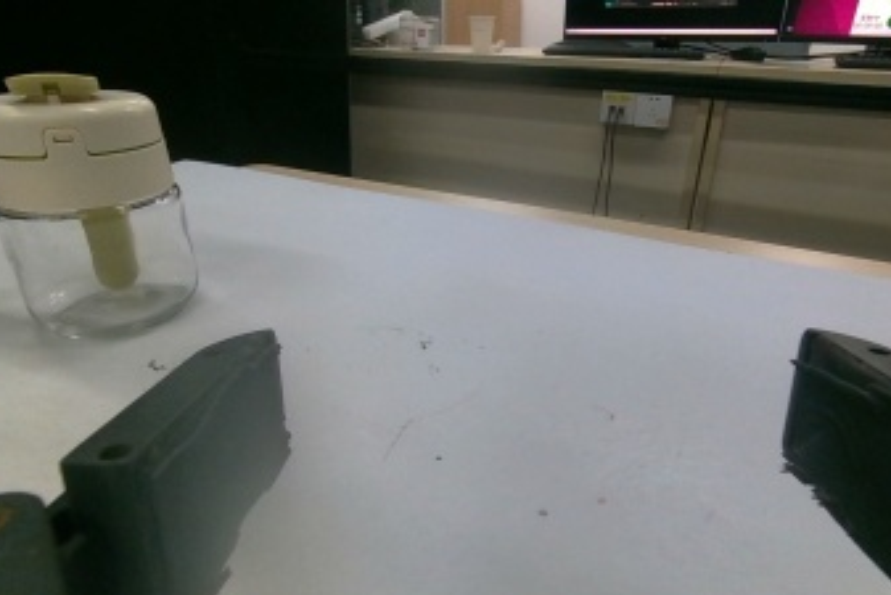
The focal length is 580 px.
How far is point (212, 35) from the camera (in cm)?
109.0
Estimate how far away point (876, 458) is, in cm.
7.1
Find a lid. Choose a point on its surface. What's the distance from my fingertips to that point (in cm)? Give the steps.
Where the fingertips would meet: pixel (525, 361), depth ≈ 11.2 cm
Lid: pixel (67, 138), depth ≈ 25.4 cm
Ahead = object depth - fingertip depth = 25.4 - 11.2 = 14.2 cm
Right of the fingertips ≈ -19.3 cm
Down from the fingertips ≈ -8.9 cm
Straight-line distance = √(ahead² + right² + down²) = √(14.2² + (-19.3)² + (-8.9)²) = 25.6 cm
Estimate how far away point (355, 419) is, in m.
0.24
